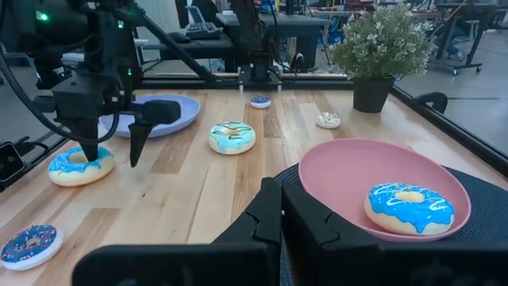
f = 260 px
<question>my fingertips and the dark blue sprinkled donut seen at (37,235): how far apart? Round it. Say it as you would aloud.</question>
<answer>eleven inches</answer>
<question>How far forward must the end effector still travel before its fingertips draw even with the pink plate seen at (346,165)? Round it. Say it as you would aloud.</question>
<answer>ten inches</answer>
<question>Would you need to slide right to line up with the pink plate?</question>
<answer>yes</answer>
